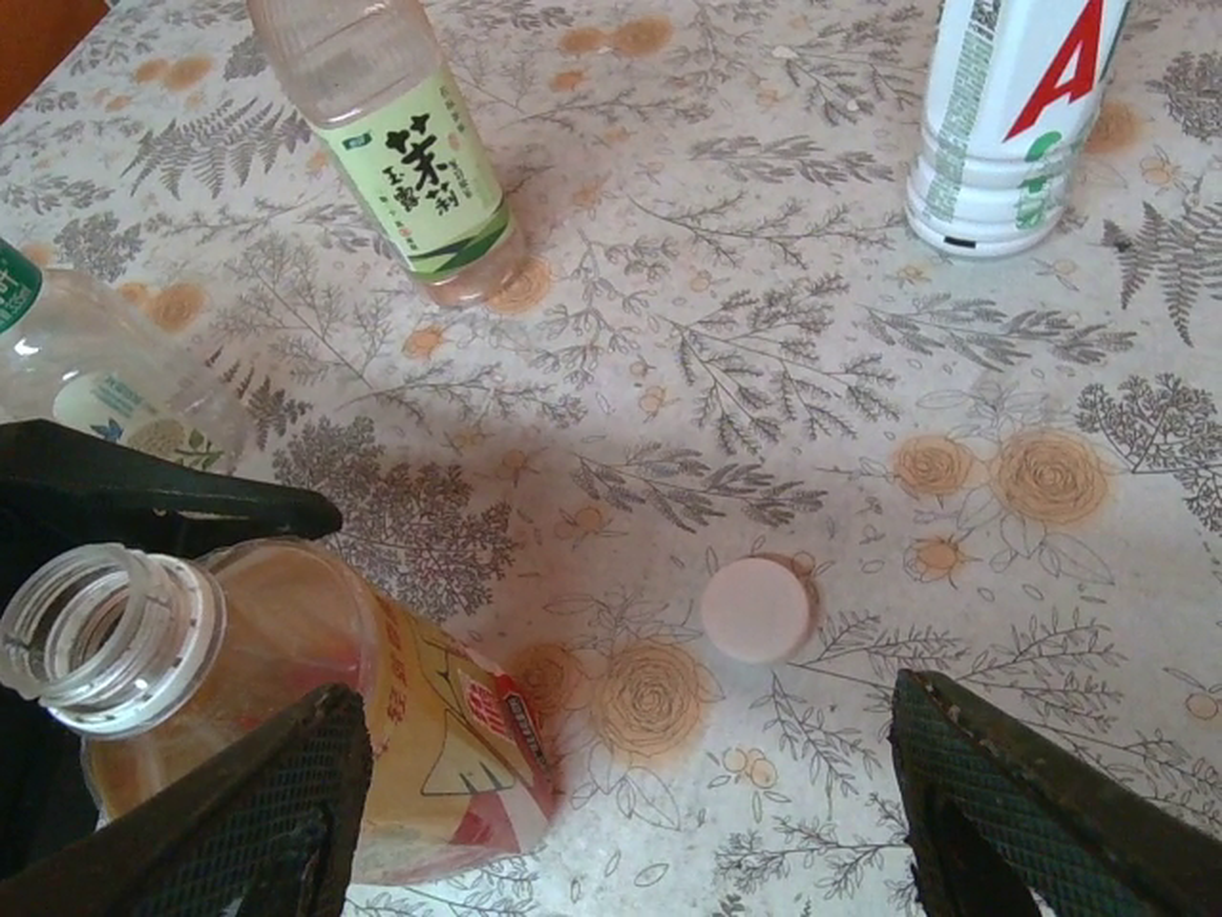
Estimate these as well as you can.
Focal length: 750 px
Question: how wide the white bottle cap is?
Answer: 3.9 centimetres

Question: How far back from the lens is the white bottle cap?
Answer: 26.8 centimetres

